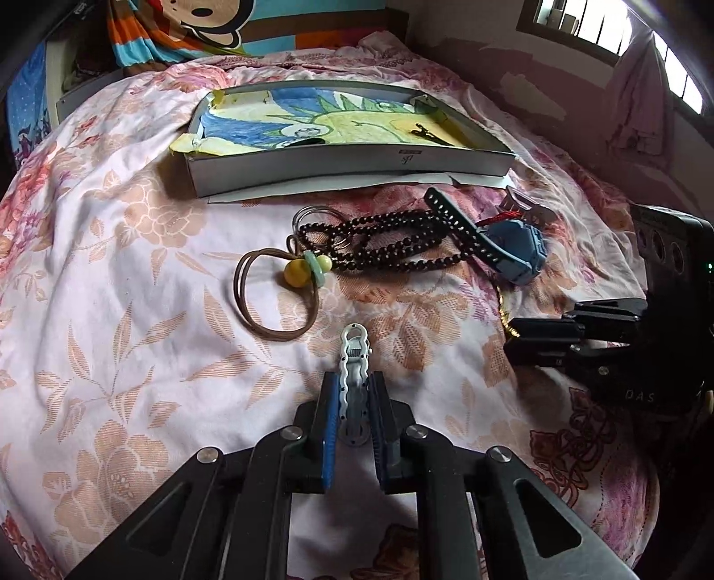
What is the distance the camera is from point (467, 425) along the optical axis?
0.11 meters

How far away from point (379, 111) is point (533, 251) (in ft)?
1.00

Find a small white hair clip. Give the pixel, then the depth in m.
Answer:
(354, 352), 0.130 m

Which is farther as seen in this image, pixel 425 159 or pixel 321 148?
pixel 425 159

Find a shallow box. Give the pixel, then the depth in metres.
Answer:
[348, 165], 0.204 metres

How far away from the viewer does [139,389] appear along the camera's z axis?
0.280 feet

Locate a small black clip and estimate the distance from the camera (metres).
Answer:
(428,134), 0.293 metres

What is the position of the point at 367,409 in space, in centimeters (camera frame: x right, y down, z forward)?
(0.6, 4.1, 11.0)

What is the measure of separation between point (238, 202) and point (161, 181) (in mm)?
72

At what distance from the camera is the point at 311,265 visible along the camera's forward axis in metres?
0.16

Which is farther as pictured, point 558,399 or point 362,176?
point 362,176

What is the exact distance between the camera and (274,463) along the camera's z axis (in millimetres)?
63

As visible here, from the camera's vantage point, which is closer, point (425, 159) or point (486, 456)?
point (486, 456)

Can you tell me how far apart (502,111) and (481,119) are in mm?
290

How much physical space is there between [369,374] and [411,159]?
0.645 feet

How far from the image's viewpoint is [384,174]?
0.744ft

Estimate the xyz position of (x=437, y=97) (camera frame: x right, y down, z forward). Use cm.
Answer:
(28.6, -72.1, 68.8)

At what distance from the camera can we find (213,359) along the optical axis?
111 mm

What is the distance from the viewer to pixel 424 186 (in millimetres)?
224

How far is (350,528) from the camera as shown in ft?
0.24
